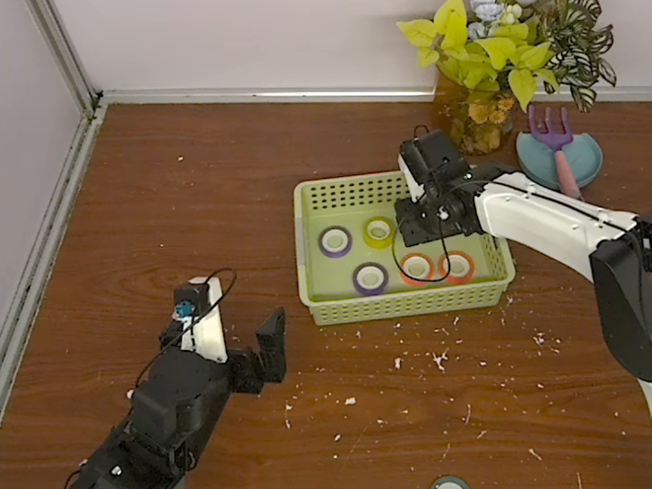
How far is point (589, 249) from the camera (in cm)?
58.7
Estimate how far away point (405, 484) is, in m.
0.809
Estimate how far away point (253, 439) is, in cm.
85.2
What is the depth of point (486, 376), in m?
0.898
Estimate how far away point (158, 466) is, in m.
0.617
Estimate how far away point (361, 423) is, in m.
0.860
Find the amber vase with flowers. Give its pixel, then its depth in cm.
(488, 50), 93.1 cm
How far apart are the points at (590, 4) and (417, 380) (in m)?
0.595
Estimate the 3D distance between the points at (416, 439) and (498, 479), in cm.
10.9
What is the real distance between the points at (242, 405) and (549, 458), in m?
0.402
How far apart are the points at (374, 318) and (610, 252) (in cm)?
44.6
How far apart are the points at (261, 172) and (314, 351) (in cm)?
33.8
